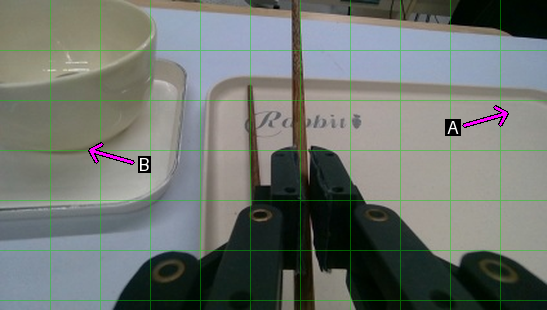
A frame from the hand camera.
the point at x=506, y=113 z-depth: 28.7 cm
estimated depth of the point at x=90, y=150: 18.1 cm
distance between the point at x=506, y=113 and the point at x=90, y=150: 37.6 cm
